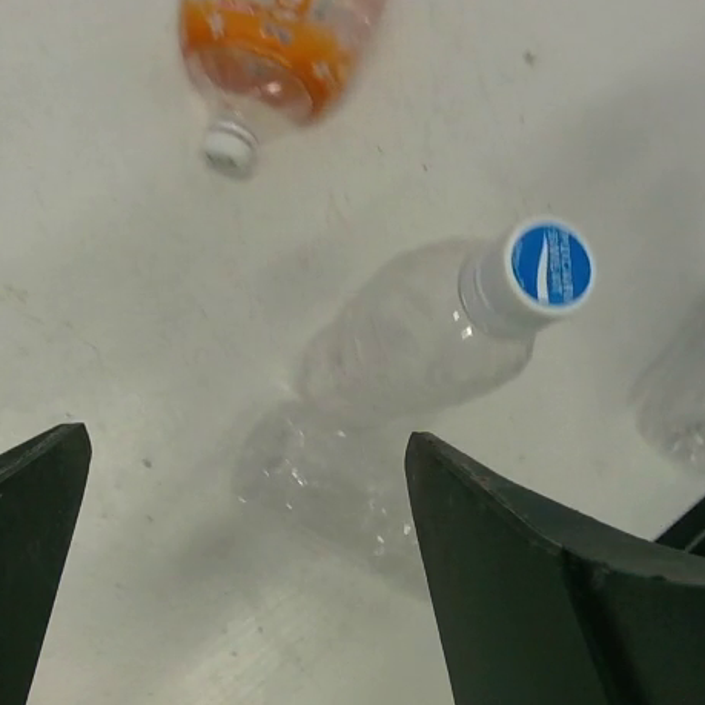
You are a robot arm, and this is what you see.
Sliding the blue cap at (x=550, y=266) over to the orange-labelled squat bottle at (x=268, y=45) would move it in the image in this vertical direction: up.
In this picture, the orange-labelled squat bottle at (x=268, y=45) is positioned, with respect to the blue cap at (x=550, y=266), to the left.
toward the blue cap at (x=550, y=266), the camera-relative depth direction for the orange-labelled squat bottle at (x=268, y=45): closer
